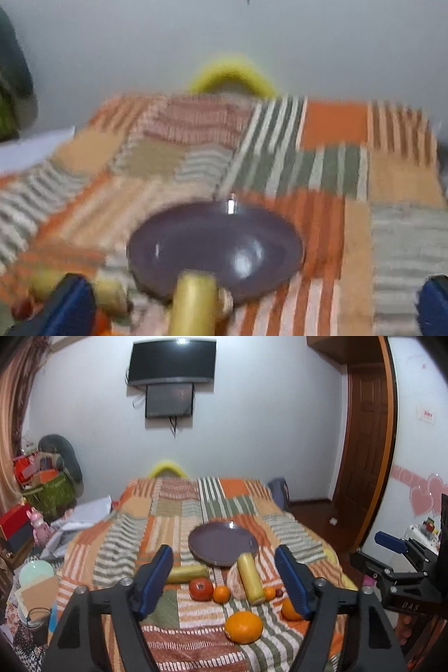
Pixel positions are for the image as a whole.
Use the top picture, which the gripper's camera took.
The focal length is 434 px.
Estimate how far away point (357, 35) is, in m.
1.452
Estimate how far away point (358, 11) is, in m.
1.415
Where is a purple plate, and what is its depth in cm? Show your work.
Position in the image: (216, 255)
Edge pixels: (126, 245), (302, 255)
Size in pixels = √((302 − 126)² + (255 − 245)²) = 176 px
Real size ≈ 19.4 cm
Distance = focal length × real size / size in pixels = 434 × 19.4 / 176 = 47.8 cm
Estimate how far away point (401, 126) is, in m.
0.735
